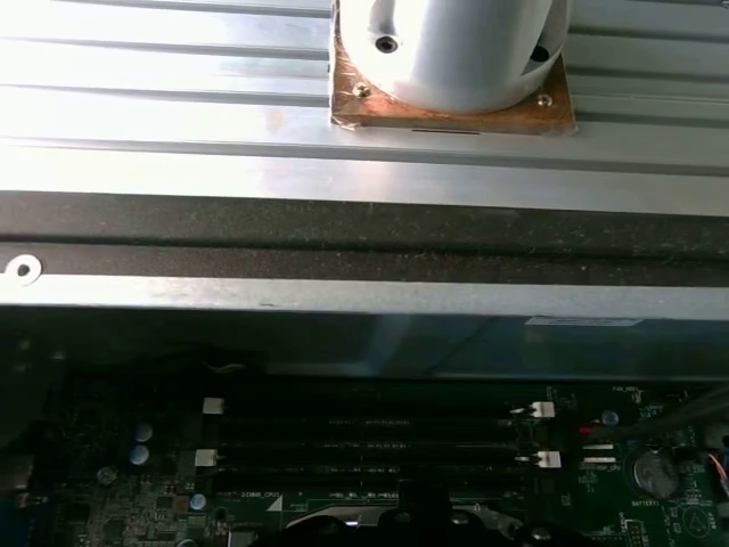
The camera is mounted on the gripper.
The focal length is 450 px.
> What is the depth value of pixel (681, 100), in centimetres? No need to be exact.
Its depth is about 31 centimetres.
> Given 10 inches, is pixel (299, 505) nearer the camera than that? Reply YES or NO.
YES
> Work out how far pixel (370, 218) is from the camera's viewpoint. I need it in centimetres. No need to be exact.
Maybe 7 centimetres.
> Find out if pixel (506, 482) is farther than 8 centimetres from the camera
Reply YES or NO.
YES
